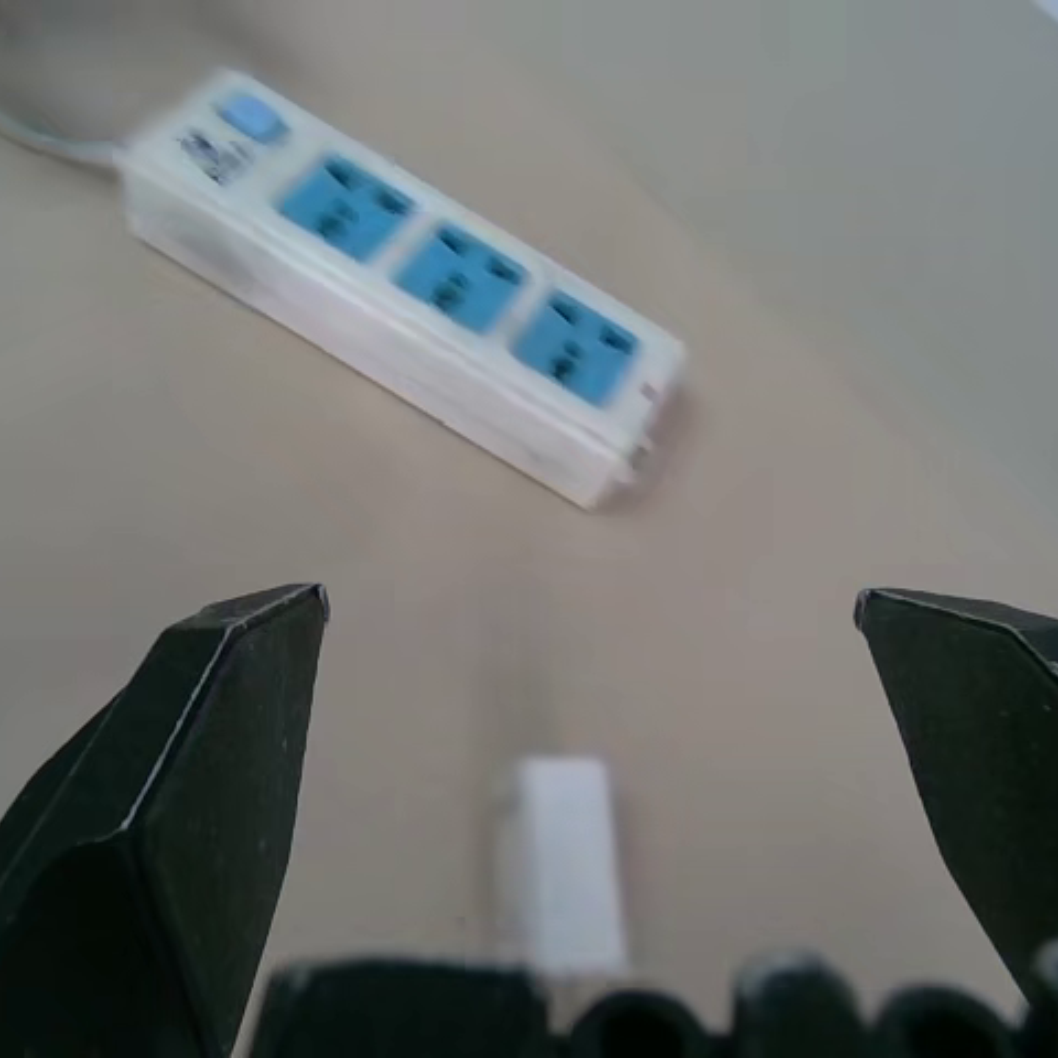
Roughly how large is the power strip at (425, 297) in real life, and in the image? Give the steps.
True size ≈ 17.6 cm
Edges: (148, 128), (649, 434)
Apparent size = √((649 - 148)² + (434 - 128)²) = 587 px
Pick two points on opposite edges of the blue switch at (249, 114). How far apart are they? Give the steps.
True size ≈ 2.0 cm
Edges: (227, 99), (283, 137)
Apparent size = √((283 - 227)² + (137 - 99)²) = 68 px
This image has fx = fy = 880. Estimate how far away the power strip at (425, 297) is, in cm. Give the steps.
Distance from the camera = focal length × true size / apparent size = 880 × 17.6 / 587 = 26.4 cm
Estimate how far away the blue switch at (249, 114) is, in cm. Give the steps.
Distance from the camera = focal length × true size / apparent size = 880 × 2.0 / 68 = 25.9 cm
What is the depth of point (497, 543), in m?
0.276
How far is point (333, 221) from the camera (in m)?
0.265
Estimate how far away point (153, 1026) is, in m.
0.062
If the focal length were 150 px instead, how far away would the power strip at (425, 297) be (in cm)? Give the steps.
Distance from the camera = focal length × true size / apparent size = 150 × 17.6 / 587 = 4.5 cm
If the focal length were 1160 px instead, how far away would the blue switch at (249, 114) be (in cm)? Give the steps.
Distance from the camera = focal length × true size / apparent size = 1160 × 2.0 / 68 = 34.1 cm
